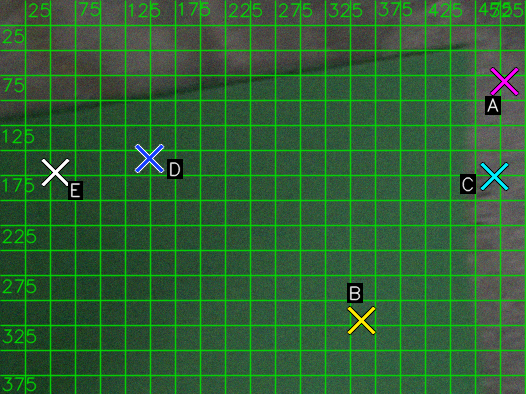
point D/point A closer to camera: Point D.
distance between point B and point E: 64 mm.
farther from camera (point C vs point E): Point C.
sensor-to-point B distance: 140 mm.
